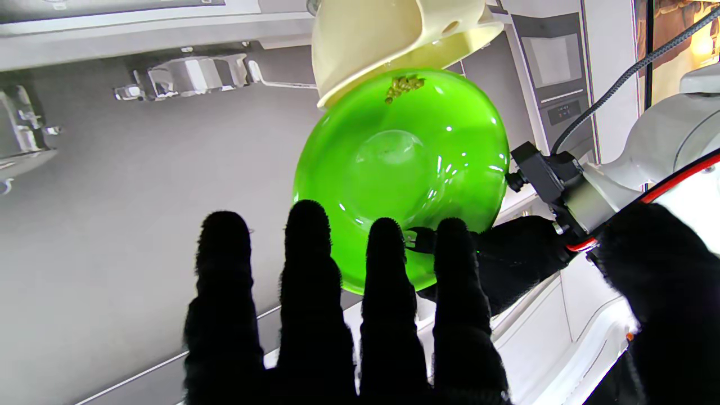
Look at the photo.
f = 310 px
Ranking the spot at <307, 158> and the spot at <293, 162> by depth, the farther comes out as the spot at <293, 162>.
As for the spot at <92, 320> and the spot at <629, 41>, the farther away is the spot at <629, 41>.
The spot at <134, 386> has a depth from the camera of 34.1 centimetres.
Along the depth axis, the spot at <260, 136> lies beyond the spot at <496, 232> by 16.0 centimetres.
The vector from the spot at <92, 320> to the spot at <134, 386> has a length of 8.7 centimetres.
